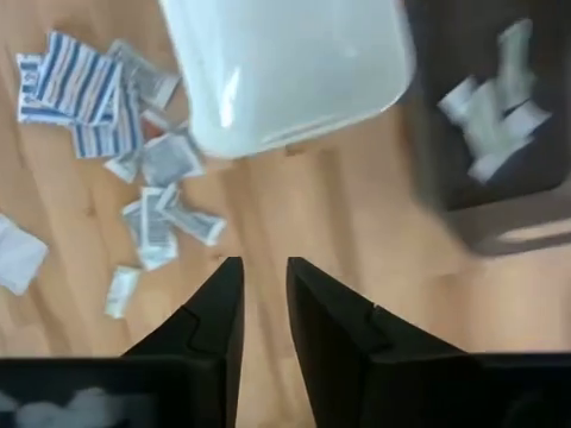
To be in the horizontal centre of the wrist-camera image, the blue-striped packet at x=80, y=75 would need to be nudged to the right.
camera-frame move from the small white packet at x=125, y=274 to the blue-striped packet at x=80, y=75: 2 centimeters to the left, 17 centimeters up and 4 centimeters back
